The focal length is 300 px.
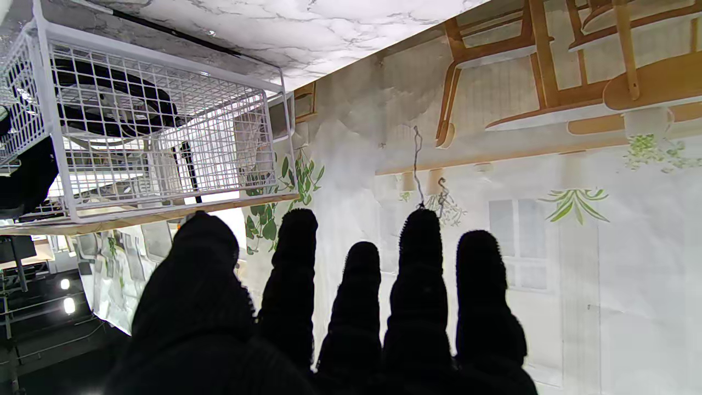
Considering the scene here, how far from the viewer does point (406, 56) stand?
2.053 ft

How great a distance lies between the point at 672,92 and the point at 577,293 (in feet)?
0.978

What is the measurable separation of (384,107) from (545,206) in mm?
362

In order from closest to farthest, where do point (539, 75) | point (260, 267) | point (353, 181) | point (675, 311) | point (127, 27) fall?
point (127, 27)
point (675, 311)
point (539, 75)
point (353, 181)
point (260, 267)

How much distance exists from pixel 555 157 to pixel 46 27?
600mm

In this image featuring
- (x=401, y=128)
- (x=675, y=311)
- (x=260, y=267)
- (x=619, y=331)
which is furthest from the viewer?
(x=260, y=267)

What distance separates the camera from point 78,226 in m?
0.223

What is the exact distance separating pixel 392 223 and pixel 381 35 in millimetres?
371

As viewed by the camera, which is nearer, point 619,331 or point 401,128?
point 619,331

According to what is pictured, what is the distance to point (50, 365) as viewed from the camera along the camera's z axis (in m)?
4.717

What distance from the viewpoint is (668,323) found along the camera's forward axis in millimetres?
383

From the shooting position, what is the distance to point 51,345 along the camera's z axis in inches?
191.28

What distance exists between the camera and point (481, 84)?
0.534 meters

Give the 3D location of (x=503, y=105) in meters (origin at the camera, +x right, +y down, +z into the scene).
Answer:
(0.272, -0.178, 0.510)

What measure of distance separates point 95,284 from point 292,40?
314.6 cm

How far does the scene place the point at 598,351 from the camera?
0.428 metres

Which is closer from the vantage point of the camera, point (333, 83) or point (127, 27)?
point (127, 27)

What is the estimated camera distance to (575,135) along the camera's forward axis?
448mm

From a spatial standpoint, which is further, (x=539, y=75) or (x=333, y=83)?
(x=333, y=83)

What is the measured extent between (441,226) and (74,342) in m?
6.923

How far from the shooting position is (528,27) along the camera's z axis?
1.630 ft

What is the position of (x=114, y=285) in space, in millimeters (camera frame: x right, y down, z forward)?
(-1715, 562, 2218)

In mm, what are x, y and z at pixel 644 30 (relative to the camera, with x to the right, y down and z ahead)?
(418, -249, 407)
